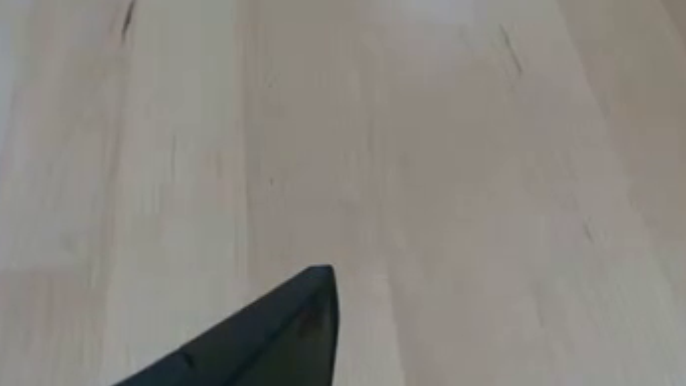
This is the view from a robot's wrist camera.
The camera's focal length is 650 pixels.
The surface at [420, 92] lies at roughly 26 cm from the camera.
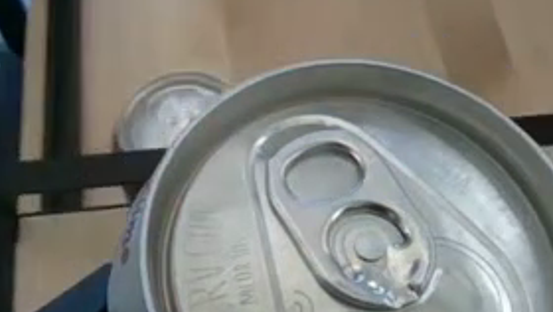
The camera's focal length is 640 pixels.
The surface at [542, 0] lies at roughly 47 cm from the camera.
